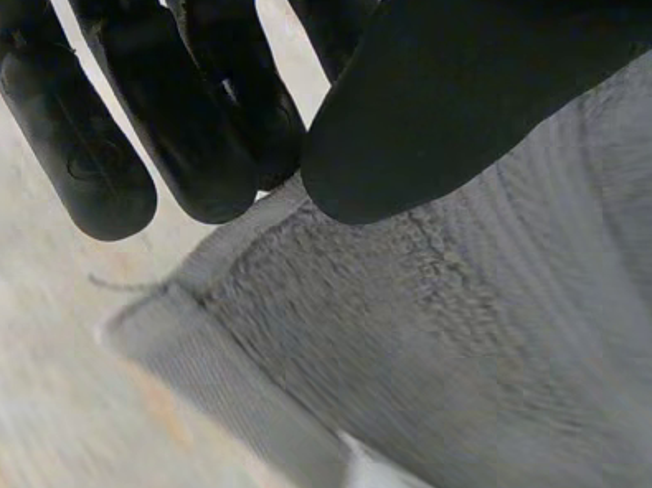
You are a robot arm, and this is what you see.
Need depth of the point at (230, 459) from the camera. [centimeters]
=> About 50.8 cm.
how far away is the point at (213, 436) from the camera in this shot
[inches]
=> About 20.2 in.
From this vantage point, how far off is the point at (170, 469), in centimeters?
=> About 52.1 cm.
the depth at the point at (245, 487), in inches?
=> About 19.8 in.
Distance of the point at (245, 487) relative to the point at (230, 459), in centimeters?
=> About 2.4 cm.
